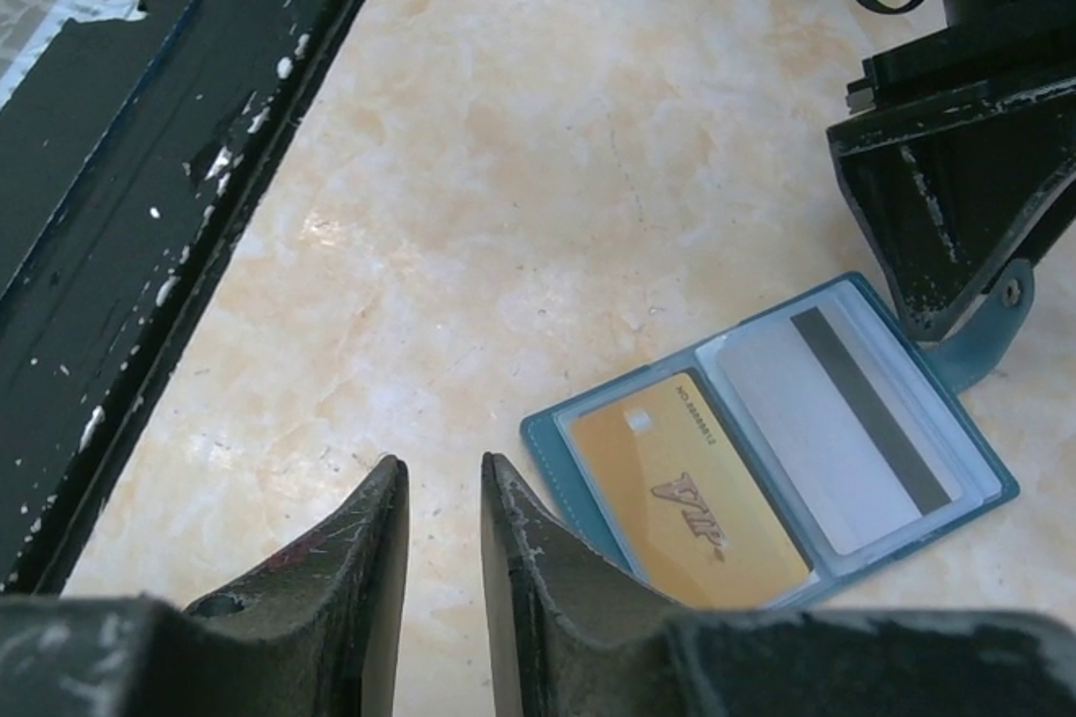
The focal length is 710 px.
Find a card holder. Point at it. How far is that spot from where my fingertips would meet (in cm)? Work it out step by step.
Where the fingertips would meet: pixel (443, 478), depth ≈ 14.9 cm
Card holder: pixel (775, 458), depth ≈ 25.9 cm
Forward = object depth - fingertip depth = 25.9 - 14.9 = 11.0 cm
Right of the fingertips ≈ 11.9 cm
Down from the fingertips ≈ 0.8 cm
Distance = sqrt(forward^2 + right^2 + down^2) = sqrt(11.0^2 + 11.9^2 + 0.8^2) = 16.2 cm
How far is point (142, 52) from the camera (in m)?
0.334
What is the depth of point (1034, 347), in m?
0.280
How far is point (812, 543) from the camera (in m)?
0.247
